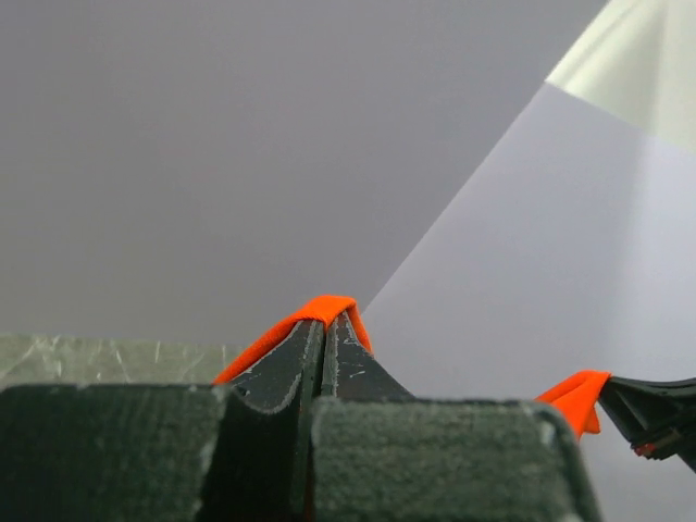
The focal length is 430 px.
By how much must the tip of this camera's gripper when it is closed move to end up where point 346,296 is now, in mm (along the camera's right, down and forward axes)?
(6, 66, 945)

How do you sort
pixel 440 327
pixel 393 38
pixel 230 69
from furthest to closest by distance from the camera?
pixel 440 327 > pixel 393 38 > pixel 230 69

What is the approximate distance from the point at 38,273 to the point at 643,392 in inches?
32.69

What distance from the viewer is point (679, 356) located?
2.310ft

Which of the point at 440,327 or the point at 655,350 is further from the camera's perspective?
the point at 440,327

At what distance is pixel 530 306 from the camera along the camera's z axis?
2.894 feet

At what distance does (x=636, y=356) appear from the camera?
2.438ft

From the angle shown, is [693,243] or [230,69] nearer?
[230,69]

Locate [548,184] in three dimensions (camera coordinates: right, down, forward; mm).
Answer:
(430, -169, 900)

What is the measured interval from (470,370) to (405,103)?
579 mm

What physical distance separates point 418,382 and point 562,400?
0.566 meters

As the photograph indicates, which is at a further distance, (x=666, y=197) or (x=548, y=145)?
(x=548, y=145)

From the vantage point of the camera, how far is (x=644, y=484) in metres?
0.698

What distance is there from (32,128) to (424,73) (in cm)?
61.8

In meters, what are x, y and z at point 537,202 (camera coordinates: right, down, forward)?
(0.411, -0.131, 0.910)

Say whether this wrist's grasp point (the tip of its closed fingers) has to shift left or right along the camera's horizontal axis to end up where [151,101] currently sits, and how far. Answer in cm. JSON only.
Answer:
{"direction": "left", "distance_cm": 26.2}

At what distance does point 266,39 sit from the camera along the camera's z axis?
600 millimetres

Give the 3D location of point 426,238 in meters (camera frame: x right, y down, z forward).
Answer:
(0.205, -0.064, 1.087)

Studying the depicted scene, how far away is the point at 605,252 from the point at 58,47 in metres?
0.919

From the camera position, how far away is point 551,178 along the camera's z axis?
0.899m

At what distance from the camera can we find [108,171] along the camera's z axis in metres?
0.610

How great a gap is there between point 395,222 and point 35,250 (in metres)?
0.697

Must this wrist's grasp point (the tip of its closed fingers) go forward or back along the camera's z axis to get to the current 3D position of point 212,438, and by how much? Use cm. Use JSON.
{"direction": "back", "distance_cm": 11.4}

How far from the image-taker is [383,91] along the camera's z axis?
2.481ft

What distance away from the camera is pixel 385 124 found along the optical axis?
80.5cm

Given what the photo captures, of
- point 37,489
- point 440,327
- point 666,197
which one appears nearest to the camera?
point 37,489

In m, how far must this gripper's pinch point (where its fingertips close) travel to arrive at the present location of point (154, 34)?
0.542
